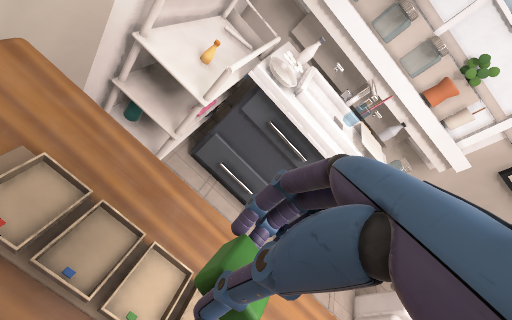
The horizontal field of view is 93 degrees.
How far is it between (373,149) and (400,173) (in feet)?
4.455

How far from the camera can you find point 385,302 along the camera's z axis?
5.536 ft

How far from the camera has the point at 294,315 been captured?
1.541ft

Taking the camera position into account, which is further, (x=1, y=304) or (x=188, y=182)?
(x=188, y=182)

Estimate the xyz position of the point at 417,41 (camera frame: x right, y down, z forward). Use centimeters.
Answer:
(91.5, -67.2, 138.3)

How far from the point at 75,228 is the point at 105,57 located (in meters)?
0.714

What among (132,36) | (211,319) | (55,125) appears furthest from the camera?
(132,36)

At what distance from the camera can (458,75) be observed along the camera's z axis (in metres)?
1.408

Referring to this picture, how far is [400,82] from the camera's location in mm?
1365

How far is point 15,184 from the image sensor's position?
0.286 m

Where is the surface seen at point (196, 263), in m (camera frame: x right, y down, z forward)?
(-0.095, 0.166, 0.392)

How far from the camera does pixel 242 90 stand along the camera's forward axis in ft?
6.343

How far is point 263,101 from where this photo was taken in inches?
43.92

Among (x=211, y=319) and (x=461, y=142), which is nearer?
(x=211, y=319)

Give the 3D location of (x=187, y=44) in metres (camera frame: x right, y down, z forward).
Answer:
(-0.264, -0.444, 0.939)

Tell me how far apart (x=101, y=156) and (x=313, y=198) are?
0.346m

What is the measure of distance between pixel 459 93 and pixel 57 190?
1856 mm

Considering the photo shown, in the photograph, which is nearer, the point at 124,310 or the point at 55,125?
the point at 124,310

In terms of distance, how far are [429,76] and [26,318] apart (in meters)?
1.871

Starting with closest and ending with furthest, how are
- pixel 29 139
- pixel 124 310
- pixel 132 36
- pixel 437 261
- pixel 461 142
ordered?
pixel 437 261 < pixel 124 310 < pixel 29 139 < pixel 132 36 < pixel 461 142

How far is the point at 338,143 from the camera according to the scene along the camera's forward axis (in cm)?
114.9

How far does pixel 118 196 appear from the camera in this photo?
363 mm

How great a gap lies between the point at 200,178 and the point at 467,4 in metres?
1.712
